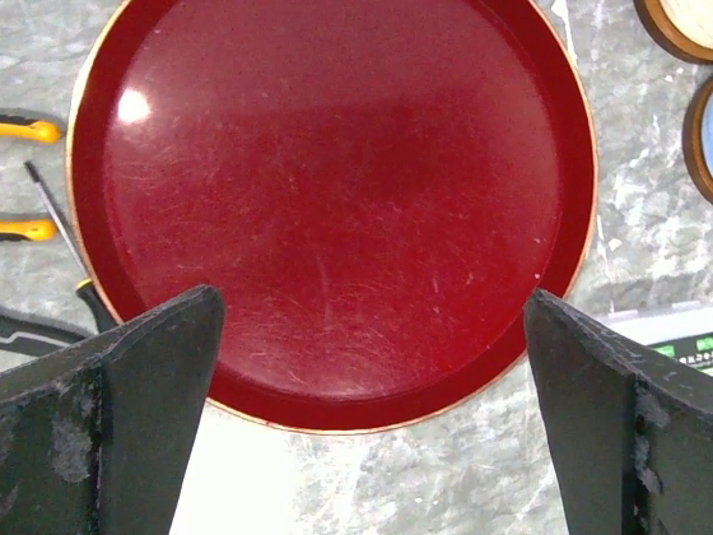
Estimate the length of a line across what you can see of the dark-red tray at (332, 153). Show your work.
Physical size ≈ 30.1 cm
Opposite edges: (68, 177), (595, 177)
Size in the image = 595 - 68 = 527 px
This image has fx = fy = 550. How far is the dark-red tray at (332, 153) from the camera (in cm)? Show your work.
Distance = focal length × physical size / size in the image = 550 × 30.1 / 527 = 31.4 cm
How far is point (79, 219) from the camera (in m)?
0.289
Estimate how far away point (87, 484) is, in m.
0.084
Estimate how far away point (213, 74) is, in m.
0.324
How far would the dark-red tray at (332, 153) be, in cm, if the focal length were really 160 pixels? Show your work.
Distance = focal length × physical size / size in the image = 160 × 30.1 / 527 = 9.1 cm
